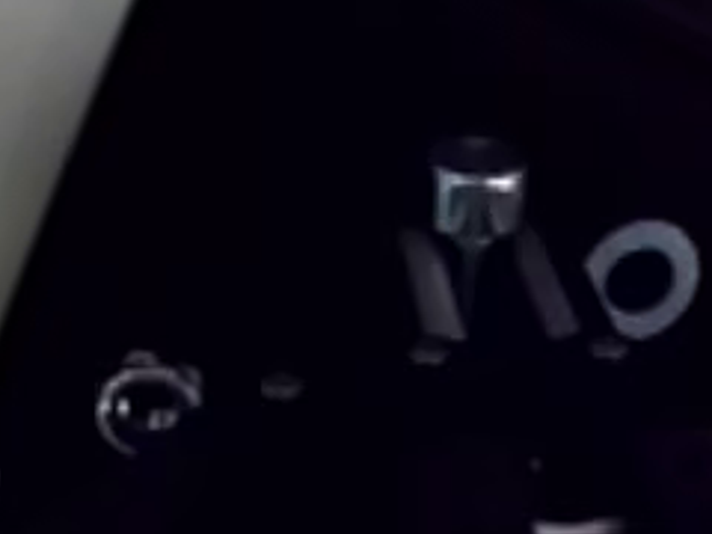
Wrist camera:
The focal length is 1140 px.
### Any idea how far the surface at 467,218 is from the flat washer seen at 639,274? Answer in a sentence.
Taking depth into account, the surface at 467,218 and the flat washer seen at 639,274 are 5 centimeters apart.

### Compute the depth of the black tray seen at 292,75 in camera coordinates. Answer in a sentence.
The black tray seen at 292,75 sits 17 centimeters from the camera.

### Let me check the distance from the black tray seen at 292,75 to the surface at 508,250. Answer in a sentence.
Measured point to point, the black tray seen at 292,75 and the surface at 508,250 are 4 centimeters apart.

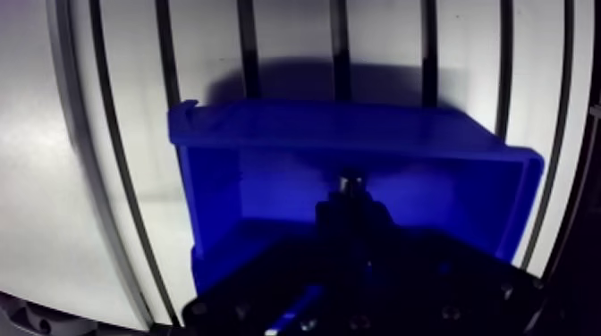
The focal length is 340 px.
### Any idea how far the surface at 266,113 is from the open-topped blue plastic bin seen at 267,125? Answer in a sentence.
Taking depth into account, the surface at 266,113 and the open-topped blue plastic bin seen at 267,125 are 2 centimeters apart.

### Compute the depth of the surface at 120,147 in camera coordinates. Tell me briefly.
The surface at 120,147 sits 22 centimeters from the camera.

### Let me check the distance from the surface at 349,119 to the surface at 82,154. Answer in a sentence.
Measured point to point, the surface at 349,119 and the surface at 82,154 are 18 centimeters apart.

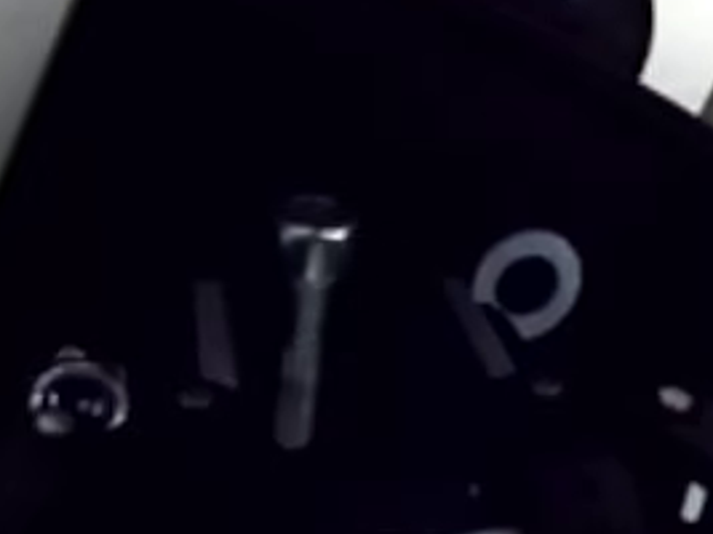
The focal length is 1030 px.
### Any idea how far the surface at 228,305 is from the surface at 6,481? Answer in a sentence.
Taking depth into account, the surface at 228,305 and the surface at 6,481 are 7 centimeters apart.

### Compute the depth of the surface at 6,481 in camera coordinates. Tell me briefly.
The surface at 6,481 sits 12 centimeters from the camera.

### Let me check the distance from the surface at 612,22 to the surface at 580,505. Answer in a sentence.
Measured point to point, the surface at 612,22 and the surface at 580,505 are 10 centimeters apart.

